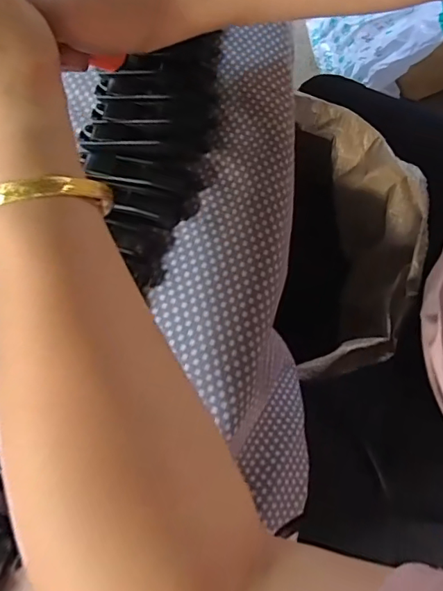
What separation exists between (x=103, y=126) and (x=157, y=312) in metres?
0.118

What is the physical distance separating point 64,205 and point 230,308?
0.118 metres

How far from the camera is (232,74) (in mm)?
324

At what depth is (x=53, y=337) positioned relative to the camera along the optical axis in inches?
8.30

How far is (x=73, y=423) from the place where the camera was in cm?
20.5

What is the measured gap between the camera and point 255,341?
0.304 meters

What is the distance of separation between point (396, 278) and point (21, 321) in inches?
15.96

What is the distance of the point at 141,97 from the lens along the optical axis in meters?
0.315

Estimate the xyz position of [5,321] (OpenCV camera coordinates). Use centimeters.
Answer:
(-7.6, 0.2, 22.1)

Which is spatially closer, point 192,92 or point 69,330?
point 69,330

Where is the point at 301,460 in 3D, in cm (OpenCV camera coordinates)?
(5.9, 10.0, 38.3)

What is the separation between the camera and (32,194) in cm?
21.7

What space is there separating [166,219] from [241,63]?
0.392 ft

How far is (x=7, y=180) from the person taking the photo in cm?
21.9

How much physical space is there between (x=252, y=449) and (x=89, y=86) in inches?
10.24

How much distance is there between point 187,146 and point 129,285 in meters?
0.114

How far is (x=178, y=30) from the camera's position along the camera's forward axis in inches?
10.22

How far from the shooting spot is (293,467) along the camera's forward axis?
1.237 ft

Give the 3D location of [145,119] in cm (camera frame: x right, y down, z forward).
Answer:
(-4.9, -11.2, 31.3)
